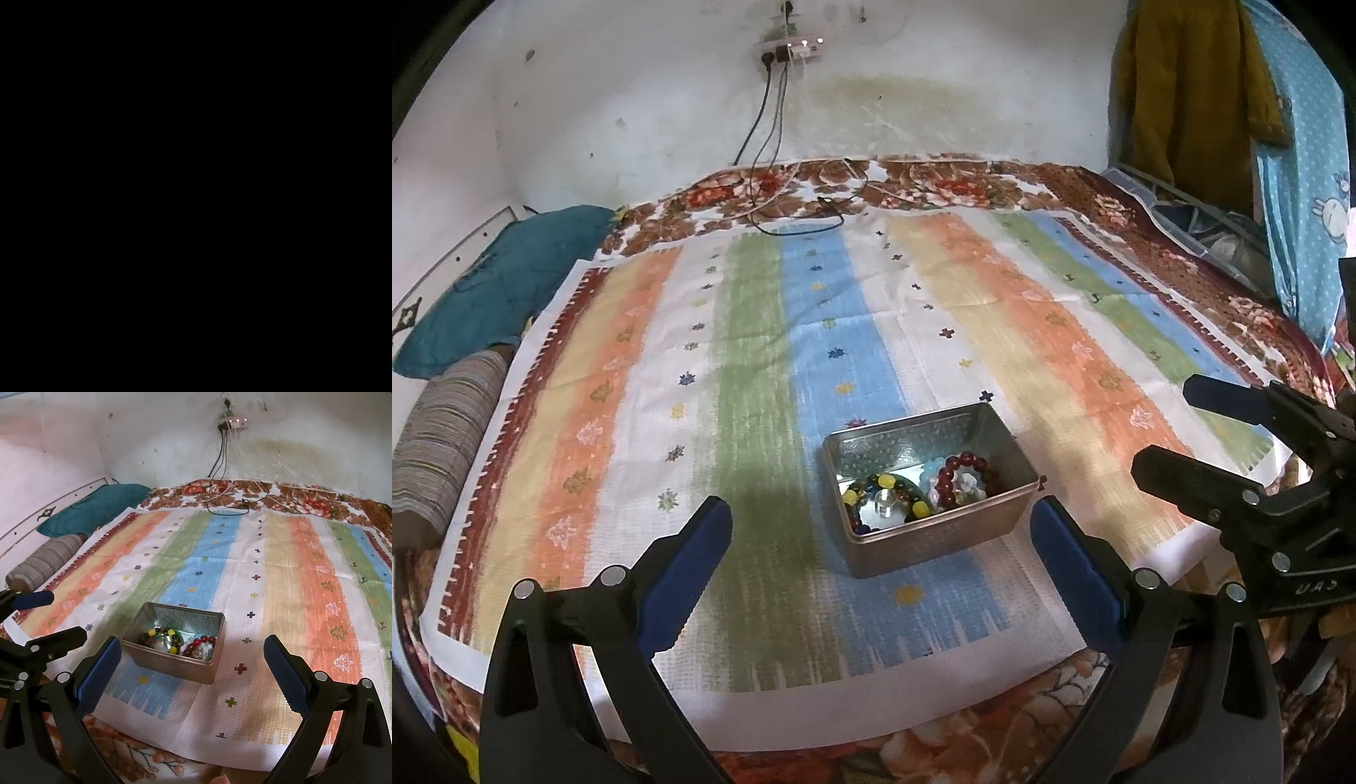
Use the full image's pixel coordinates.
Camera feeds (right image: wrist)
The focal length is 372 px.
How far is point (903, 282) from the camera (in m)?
0.55
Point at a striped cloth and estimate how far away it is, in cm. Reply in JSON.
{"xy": [753, 363], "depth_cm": 42.9}
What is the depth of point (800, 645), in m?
0.21
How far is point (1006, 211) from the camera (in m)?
0.84
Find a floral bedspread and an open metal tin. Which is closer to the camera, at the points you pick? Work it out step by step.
Floral bedspread: pixel (935, 181), depth ≈ 89.1 cm
Open metal tin: pixel (994, 529), depth ≈ 26.3 cm
Depths: 26.3 < 89.1
Answer: open metal tin
